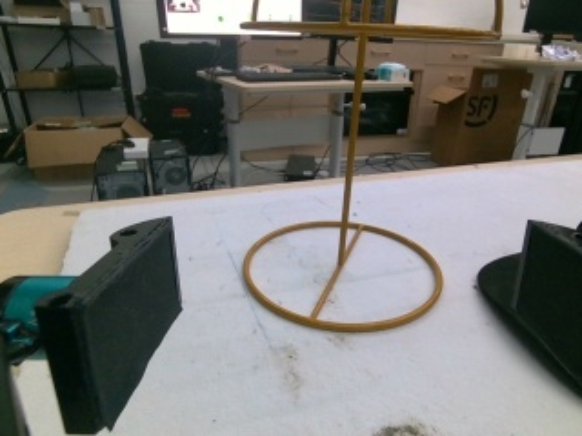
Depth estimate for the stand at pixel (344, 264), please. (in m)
~0.32 m.
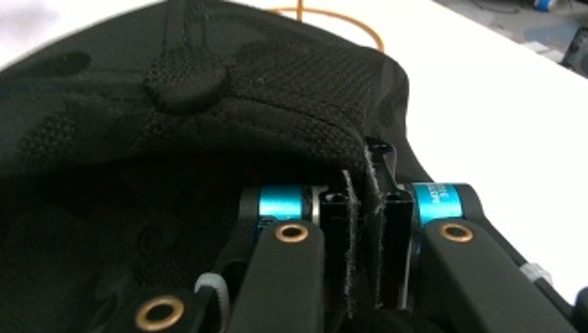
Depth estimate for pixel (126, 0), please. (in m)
~0.42 m.
